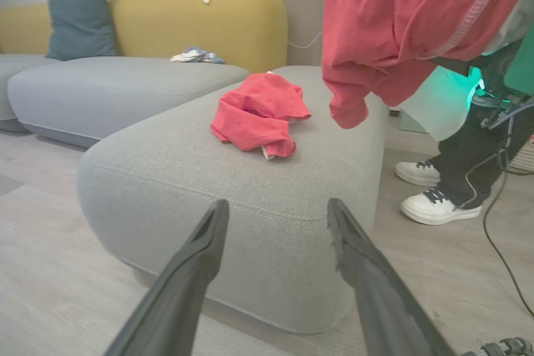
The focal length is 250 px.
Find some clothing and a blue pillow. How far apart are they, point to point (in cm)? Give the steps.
Clothing: pixel (263, 103), depth ~ 43.7 cm
Blue pillow: pixel (81, 19), depth ~ 137.1 cm
Difference across the image ~ 136.5 cm
Depth difference = 137.1 - 43.7 = 93.4 cm
Total distance = sqrt(difference across the image**2 + depth difference**2) = sqrt(136.5**2 + 93.4**2) = 165.4 cm
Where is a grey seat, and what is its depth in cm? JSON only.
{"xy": [81, 97], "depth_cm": 99.4}
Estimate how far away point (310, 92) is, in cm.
72.3
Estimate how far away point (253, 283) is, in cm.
37.9
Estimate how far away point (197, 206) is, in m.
0.369
